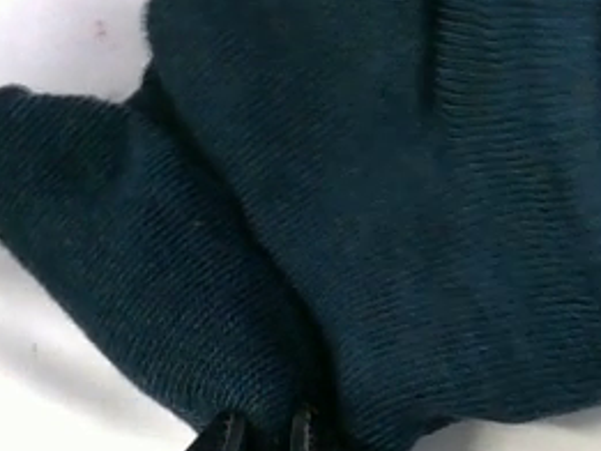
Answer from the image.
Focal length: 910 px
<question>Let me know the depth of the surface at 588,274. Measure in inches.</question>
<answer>4.4 inches</answer>
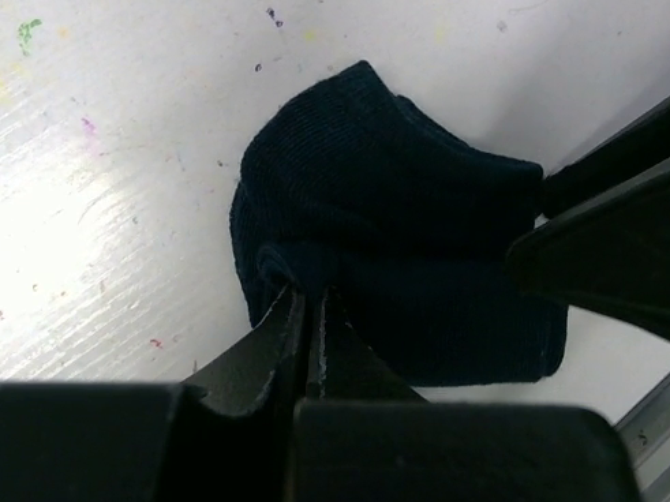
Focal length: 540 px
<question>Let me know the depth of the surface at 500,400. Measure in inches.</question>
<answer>7.2 inches</answer>
